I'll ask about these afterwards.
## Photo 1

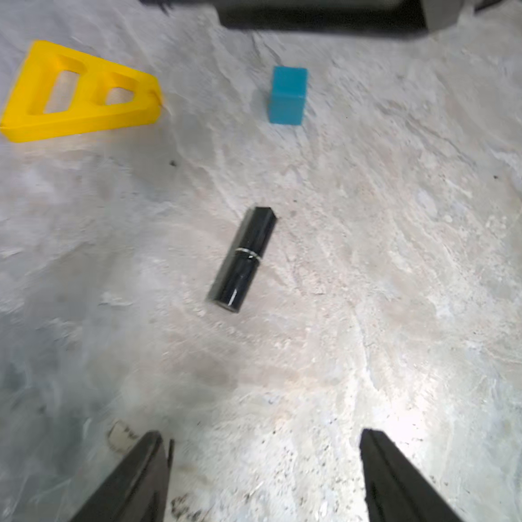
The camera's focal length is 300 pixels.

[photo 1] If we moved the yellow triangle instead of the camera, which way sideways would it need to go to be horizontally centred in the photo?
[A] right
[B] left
A
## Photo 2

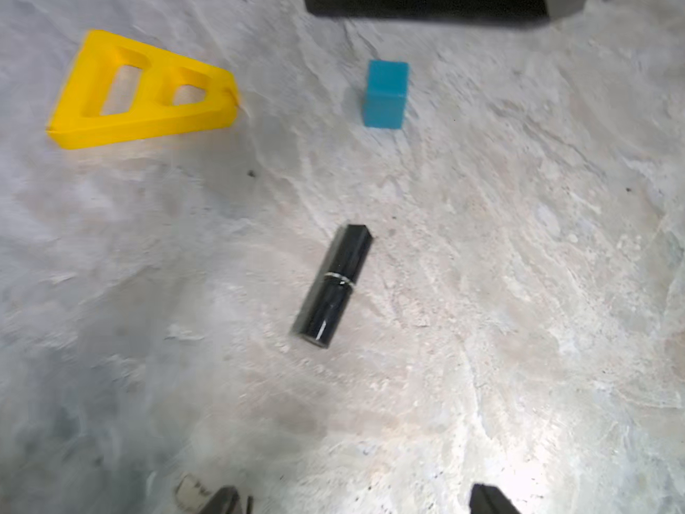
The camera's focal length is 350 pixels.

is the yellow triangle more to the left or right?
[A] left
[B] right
A
